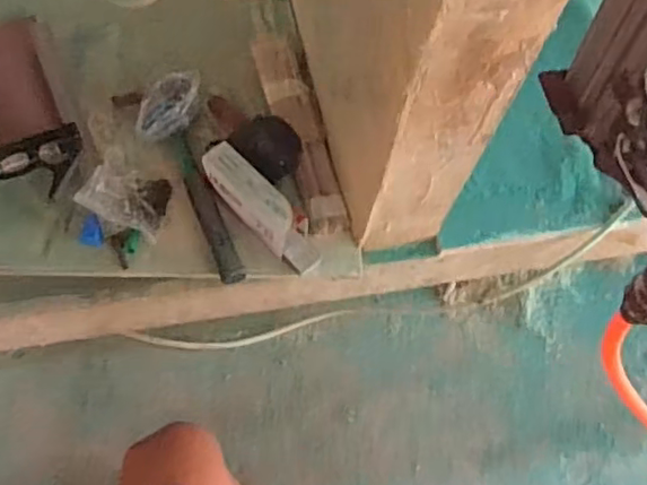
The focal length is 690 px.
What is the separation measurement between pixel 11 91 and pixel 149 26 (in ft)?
0.599

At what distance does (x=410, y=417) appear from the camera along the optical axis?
867 mm

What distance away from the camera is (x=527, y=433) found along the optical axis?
2.842 feet

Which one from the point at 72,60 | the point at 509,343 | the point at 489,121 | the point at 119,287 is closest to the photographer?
the point at 489,121

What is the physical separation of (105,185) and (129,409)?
29.2cm

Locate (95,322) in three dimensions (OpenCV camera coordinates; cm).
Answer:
(-24.6, 8.5, 73.3)

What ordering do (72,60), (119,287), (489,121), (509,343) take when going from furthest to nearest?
(509,343)
(72,60)
(119,287)
(489,121)

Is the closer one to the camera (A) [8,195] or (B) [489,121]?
(B) [489,121]

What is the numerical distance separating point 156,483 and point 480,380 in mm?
423

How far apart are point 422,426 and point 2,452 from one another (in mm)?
505

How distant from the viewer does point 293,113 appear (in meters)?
0.782

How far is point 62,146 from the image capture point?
73.6 centimetres

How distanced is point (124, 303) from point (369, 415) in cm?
34.0

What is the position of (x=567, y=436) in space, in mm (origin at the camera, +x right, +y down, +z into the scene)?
(294, 233, 865)

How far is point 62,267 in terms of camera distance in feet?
2.289

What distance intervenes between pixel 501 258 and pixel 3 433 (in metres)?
0.627

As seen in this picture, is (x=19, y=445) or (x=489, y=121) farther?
(x=19, y=445)

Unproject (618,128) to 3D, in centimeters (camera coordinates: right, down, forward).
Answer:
(12.1, -4.8, 28.9)

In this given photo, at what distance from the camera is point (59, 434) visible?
0.818 metres

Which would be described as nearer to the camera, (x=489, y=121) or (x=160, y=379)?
(x=489, y=121)

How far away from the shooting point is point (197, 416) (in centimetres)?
84.2

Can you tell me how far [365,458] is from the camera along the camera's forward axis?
849 millimetres

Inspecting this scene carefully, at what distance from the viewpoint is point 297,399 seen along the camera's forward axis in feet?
2.834
